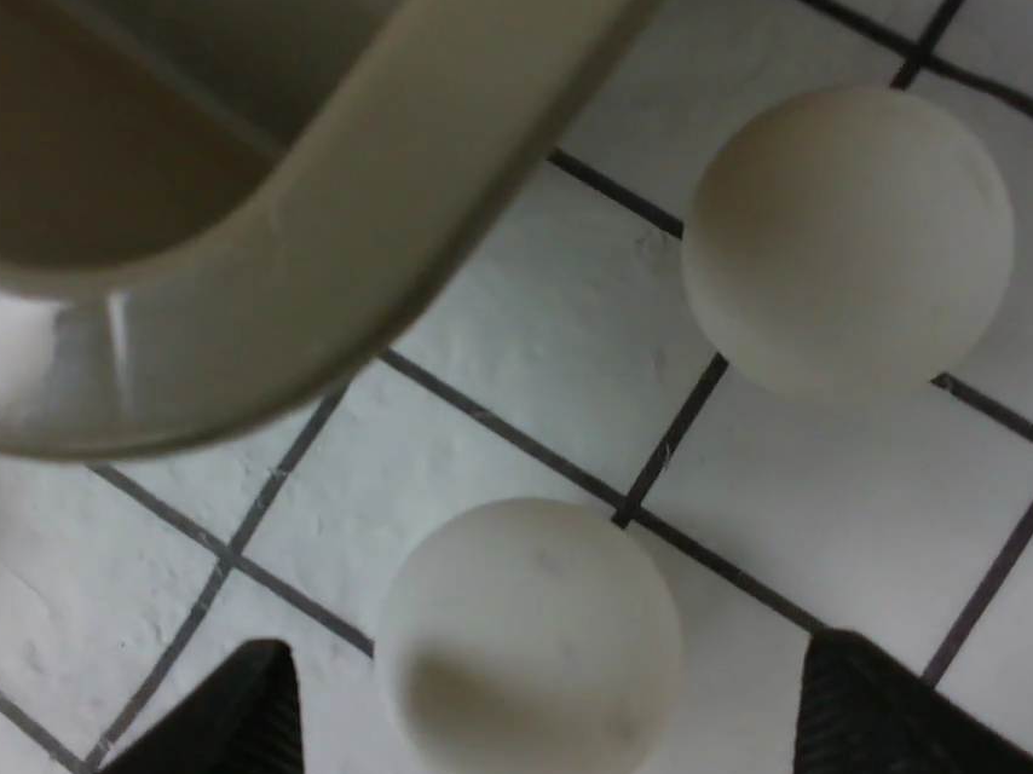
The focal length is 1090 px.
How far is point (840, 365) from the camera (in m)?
0.137
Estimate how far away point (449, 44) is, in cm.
8.0
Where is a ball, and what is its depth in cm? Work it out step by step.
Position in the image: (848, 232)
Edge pixels: (682, 244), (1013, 244)
Apparent span = 1013 - 682 = 331 px
True span ~ 4.0 cm
Depth = focal length * true span / apparent span = 1090 * 4.0 / 331 = 13.2 cm
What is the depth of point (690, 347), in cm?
16.2
